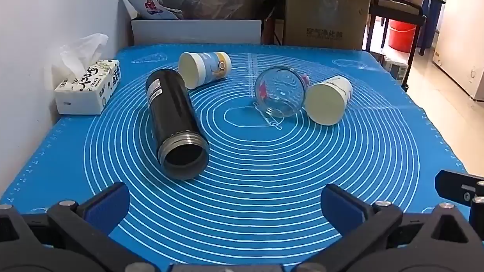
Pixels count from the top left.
Q: Edge to edge, how wide is the white paper cup?
A: ~6.9 cm
Q: Camera distance of the blue mat?
A: ~36.6 cm
Q: What's the straight distance from the blue mat at x=265, y=173 over to the white paper cup at x=327, y=99?
A: ~15.9 cm
